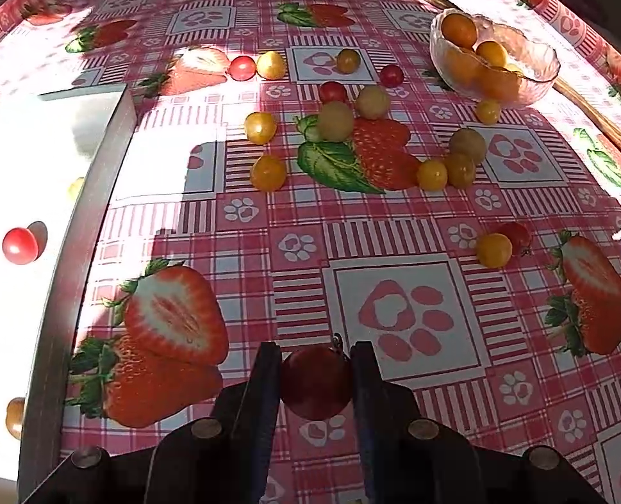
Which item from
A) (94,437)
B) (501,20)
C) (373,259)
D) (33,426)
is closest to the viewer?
(33,426)

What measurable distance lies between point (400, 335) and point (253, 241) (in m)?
0.09

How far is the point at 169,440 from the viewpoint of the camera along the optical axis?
0.07 m

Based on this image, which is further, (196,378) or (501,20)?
(501,20)

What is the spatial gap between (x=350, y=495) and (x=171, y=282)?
0.437ft

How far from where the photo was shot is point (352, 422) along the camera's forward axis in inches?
6.27

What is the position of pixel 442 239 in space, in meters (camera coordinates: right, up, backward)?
(0.076, 0.007, -0.219)

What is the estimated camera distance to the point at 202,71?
307 mm

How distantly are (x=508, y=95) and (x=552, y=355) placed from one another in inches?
8.10

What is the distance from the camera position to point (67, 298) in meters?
0.17

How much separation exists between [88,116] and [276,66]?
15.2 centimetres

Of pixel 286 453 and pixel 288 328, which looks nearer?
pixel 286 453

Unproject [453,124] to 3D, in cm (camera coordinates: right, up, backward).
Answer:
(11.1, 9.9, -28.3)

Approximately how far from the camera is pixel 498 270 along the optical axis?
0.685 ft

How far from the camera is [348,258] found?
8.17 inches

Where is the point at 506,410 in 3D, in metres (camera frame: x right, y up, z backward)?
(0.094, -0.076, -0.163)

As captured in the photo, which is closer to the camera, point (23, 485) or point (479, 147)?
point (23, 485)

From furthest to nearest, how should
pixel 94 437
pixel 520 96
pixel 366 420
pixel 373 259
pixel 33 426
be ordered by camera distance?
pixel 520 96 → pixel 373 259 → pixel 94 437 → pixel 33 426 → pixel 366 420

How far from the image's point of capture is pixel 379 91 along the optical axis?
264mm

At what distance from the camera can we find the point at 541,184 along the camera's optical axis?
252mm

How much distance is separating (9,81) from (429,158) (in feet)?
1.44

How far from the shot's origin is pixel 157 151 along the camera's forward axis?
0.808ft

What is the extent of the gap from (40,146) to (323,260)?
234 millimetres
